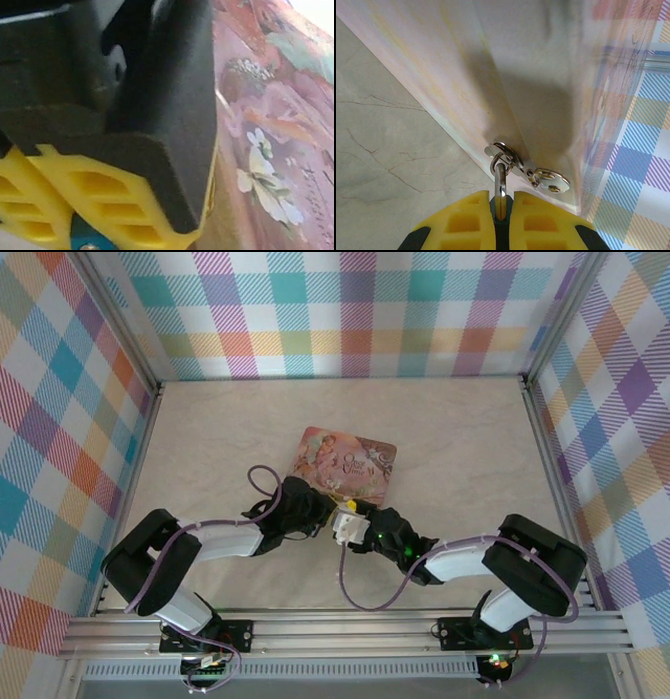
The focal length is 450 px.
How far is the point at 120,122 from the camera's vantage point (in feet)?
0.221

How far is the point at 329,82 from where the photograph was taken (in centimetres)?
24.0

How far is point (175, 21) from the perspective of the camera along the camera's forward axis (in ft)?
0.310

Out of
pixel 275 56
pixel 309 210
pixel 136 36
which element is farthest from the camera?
pixel 275 56

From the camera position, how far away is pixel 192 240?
3.63 inches

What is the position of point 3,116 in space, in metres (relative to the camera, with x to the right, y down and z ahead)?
(-0.024, -0.001, 0.063)

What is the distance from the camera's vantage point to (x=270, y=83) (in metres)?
0.193

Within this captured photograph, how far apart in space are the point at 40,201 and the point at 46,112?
29 mm

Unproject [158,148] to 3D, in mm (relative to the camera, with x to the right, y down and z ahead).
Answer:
(-1, 3, 66)

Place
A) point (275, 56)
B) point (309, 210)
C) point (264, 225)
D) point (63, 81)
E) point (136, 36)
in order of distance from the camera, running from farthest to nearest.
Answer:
point (275, 56), point (309, 210), point (264, 225), point (136, 36), point (63, 81)

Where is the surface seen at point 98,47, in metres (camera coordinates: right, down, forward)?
(-0.009, -0.010, 0.058)

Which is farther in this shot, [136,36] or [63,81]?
[136,36]

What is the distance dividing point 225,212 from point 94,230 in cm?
4.6

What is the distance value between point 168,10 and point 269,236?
0.073 m

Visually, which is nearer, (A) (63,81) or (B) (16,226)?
(A) (63,81)

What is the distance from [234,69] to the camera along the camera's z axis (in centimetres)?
17.4

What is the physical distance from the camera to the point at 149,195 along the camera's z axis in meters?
0.076

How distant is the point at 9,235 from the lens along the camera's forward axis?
0.166 m

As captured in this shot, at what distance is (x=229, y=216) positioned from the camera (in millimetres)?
127

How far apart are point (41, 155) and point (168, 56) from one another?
0.096 feet

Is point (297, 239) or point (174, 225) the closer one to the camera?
point (174, 225)

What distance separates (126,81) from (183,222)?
0.028 m
